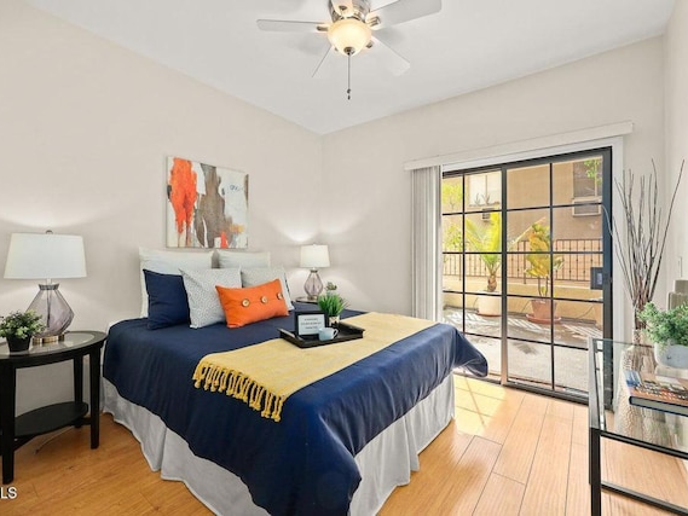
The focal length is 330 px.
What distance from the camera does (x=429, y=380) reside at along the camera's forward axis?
77.6 inches

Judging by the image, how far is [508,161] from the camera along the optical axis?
2.97m

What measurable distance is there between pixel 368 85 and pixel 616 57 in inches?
75.4

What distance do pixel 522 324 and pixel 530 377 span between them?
51 cm

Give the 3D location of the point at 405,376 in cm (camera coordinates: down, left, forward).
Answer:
(63, -33, 175)

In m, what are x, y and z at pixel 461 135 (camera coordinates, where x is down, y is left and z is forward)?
(-1.19, -1.14, 3.19)

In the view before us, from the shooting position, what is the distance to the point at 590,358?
162cm

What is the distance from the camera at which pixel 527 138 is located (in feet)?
9.24

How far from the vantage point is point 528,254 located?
2.93 metres

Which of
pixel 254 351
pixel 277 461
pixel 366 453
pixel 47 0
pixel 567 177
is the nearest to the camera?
pixel 277 461

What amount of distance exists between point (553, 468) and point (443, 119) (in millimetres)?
2991

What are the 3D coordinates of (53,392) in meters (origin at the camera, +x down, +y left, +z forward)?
(0.92, 2.00, 2.34)

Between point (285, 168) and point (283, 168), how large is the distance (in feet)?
0.12

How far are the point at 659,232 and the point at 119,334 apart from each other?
12.5ft

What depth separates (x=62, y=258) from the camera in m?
1.98

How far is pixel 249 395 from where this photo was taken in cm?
141

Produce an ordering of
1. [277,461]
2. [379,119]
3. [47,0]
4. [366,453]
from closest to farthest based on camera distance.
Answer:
1. [277,461]
2. [366,453]
3. [47,0]
4. [379,119]

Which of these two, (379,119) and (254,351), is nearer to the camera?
(254,351)

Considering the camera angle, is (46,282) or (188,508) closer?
(188,508)

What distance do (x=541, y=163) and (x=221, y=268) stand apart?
2912 millimetres

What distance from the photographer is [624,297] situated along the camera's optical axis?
8.01 ft

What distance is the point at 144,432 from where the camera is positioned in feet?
6.76

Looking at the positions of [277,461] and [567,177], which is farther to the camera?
[567,177]
